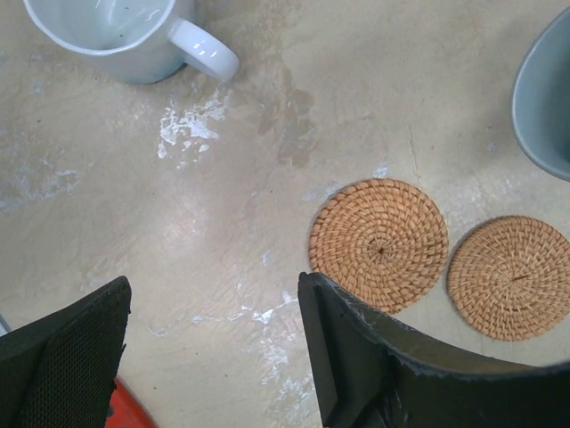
Would you say the white mug is left or right of the gripper?
Hmm, left.
Looking at this photo, what's the depth of the white mug (cm)?
Its depth is about 28 centimetres.
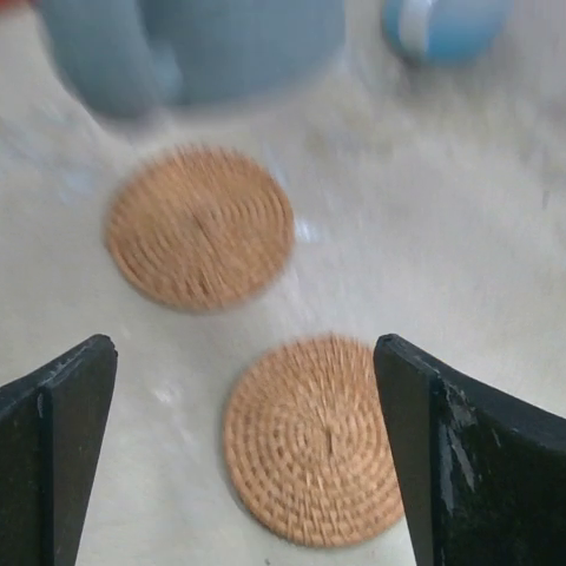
Looking at this photo, what's the depth of the grey mug (cm)?
Its depth is about 14 centimetres.
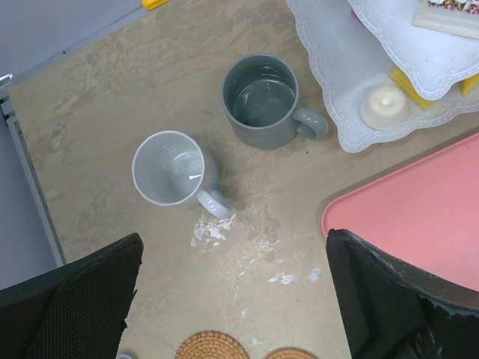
Looking at this photo, what's the depth of the white mug located at (175, 167) (cm)?
Its depth is about 45 centimetres.
